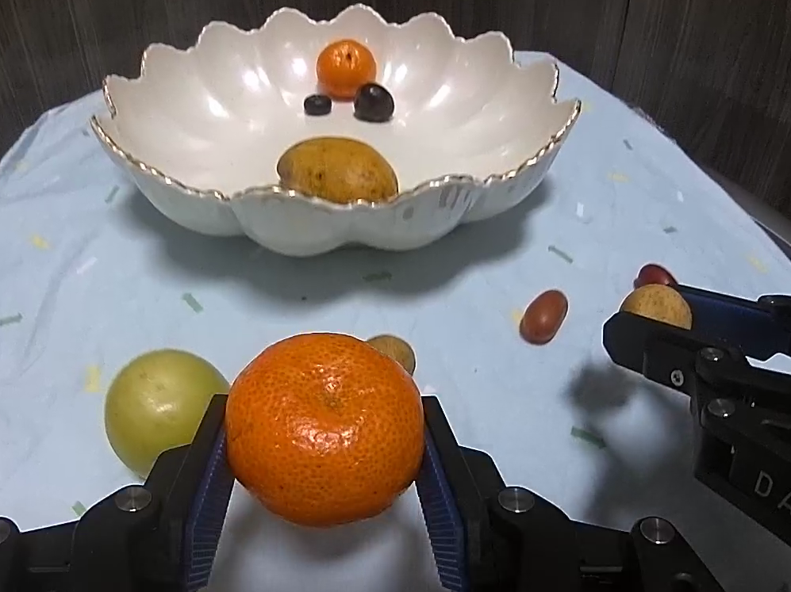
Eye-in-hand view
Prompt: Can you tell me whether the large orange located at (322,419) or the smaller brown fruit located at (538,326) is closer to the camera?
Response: the large orange

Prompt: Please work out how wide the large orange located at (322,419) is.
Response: 42 mm

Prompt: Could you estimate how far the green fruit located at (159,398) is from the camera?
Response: 142 mm

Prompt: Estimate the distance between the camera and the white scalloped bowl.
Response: 323 mm

